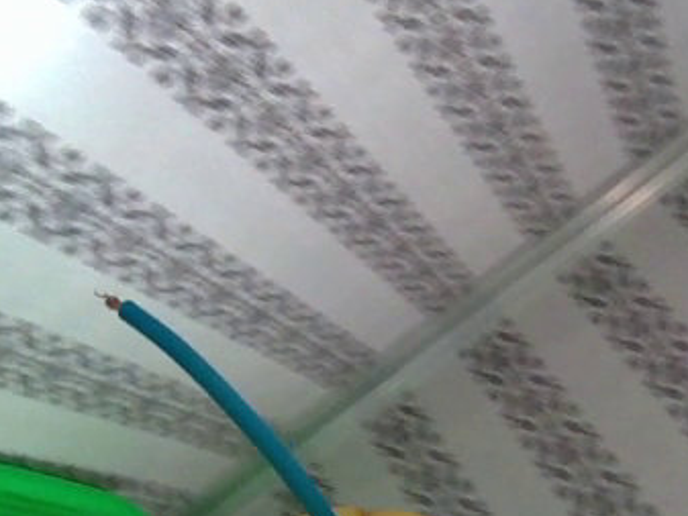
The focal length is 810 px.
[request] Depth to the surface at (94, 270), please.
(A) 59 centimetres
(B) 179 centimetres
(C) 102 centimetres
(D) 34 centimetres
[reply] (A)
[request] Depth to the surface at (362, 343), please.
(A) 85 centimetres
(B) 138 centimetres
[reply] (A)
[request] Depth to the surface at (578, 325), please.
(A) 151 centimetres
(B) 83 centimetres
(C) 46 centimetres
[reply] (B)
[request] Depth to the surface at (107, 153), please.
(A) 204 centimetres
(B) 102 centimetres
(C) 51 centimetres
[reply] (C)
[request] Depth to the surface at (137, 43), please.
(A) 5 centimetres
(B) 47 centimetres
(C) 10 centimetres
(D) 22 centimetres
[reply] (B)
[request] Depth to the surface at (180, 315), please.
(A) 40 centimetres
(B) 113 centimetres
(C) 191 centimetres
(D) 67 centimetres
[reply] (D)
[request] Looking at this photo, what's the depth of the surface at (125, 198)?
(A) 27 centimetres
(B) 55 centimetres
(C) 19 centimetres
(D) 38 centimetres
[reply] (B)
